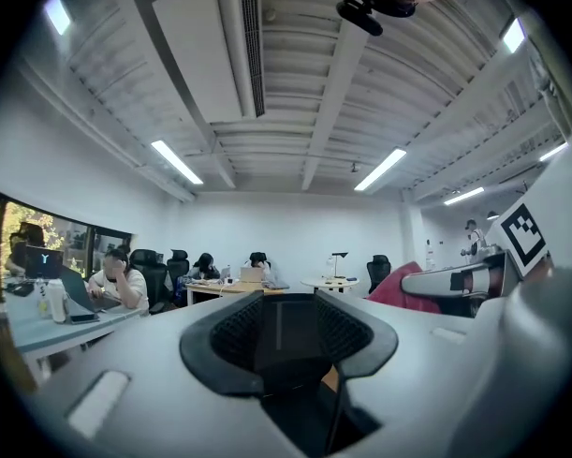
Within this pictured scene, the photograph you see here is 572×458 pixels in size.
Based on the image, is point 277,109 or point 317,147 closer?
point 277,109

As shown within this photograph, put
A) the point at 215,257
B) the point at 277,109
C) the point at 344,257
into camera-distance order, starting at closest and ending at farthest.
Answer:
the point at 277,109 → the point at 344,257 → the point at 215,257

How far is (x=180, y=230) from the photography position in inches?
114.47

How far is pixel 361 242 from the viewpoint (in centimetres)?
304.4

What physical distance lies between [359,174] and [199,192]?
148.36 inches

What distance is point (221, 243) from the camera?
9.567ft

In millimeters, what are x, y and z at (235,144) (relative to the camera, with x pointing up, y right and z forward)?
(1443, -871, 2134)

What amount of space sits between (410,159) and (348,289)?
3.040m

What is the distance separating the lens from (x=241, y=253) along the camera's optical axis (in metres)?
2.896

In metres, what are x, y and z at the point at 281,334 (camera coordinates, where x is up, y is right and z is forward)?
(-0.501, -0.023, 0.581)

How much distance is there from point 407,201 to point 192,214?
5.708m

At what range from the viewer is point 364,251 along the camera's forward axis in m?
3.007

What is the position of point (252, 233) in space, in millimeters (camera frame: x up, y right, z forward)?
(-101, -722, 2982)

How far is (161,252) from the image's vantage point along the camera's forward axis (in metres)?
2.741

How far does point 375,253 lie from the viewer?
3.014m

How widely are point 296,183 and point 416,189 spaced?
3444 mm

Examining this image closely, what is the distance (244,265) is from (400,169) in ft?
12.304

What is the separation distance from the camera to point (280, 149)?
7.560 feet

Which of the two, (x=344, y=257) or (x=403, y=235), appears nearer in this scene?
(x=344, y=257)

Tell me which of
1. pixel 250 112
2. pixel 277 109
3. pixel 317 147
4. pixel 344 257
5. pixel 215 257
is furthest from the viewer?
pixel 215 257

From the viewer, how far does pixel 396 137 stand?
1.675m

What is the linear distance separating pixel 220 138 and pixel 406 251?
4920 mm

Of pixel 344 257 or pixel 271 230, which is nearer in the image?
pixel 344 257
